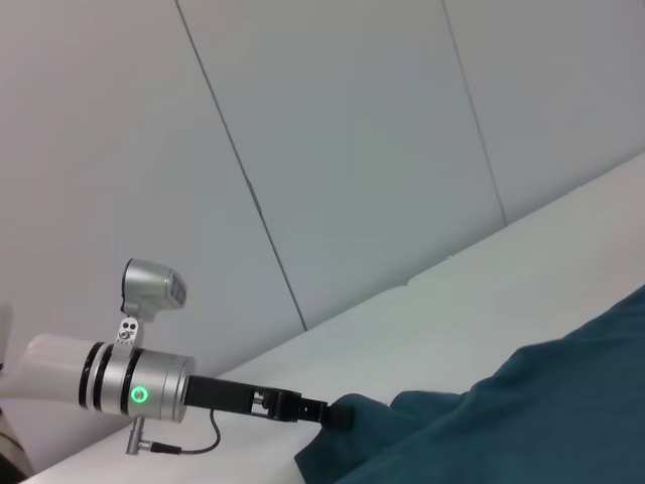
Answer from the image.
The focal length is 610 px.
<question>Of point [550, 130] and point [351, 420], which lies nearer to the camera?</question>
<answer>Point [351, 420].</answer>
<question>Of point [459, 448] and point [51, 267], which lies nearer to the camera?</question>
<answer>Point [459, 448].</answer>
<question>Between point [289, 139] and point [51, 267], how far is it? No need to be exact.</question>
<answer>Approx. 35 cm.</answer>
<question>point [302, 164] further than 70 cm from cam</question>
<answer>Yes.</answer>
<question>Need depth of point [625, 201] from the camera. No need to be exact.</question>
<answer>Approx. 89 cm.</answer>
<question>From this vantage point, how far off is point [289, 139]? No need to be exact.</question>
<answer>Approx. 86 cm.</answer>
